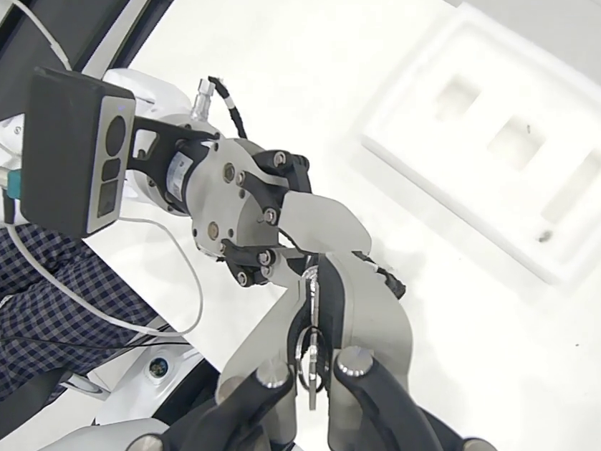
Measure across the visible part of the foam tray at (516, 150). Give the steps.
Actual size: about 22.2 cm
Edge pixels: (461, 218), (572, 69)
Apparent size = sqrt((572 - 461)^2 + (218 - 69)^2) = 186 px
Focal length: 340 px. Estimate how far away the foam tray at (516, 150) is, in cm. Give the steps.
Depth = focal length * actual size / apparent size = 340 * 22.2 / 186 = 40.6 cm
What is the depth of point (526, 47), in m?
0.40
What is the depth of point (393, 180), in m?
0.46
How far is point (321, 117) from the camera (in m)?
0.48
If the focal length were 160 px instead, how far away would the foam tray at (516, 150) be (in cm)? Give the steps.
Depth = focal length * actual size / apparent size = 160 * 22.2 / 186 = 19.1 cm
